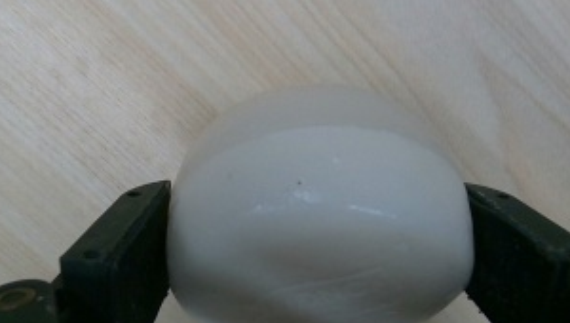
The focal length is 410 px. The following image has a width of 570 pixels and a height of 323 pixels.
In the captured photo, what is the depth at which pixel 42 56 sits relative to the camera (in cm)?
12.9

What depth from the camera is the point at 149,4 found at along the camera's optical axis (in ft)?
0.41

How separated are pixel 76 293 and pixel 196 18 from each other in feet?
0.30

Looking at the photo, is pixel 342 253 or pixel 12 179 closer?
pixel 342 253

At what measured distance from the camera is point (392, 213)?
0.07 metres

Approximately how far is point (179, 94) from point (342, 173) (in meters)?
0.08

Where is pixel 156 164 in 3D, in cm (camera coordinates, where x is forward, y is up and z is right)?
(13.4, -0.1, -4.2)

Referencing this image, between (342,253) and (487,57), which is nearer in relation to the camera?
(342,253)

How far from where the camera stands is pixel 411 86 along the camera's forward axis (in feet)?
0.42

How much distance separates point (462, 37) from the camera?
5.02 inches

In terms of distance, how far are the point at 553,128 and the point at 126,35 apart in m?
0.14

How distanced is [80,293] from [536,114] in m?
0.14

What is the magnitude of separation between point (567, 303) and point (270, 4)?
105 millimetres

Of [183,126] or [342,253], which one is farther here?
[183,126]

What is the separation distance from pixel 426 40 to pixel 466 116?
27 millimetres

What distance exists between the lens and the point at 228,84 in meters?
0.13

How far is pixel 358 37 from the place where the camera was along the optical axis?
128 millimetres

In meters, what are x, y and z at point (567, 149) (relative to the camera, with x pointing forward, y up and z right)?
(0.133, 0.004, 0.089)

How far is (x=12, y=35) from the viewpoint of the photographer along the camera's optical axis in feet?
0.42

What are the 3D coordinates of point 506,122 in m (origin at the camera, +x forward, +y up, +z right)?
(0.131, 0.012, 0.069)

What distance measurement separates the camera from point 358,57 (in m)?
0.13
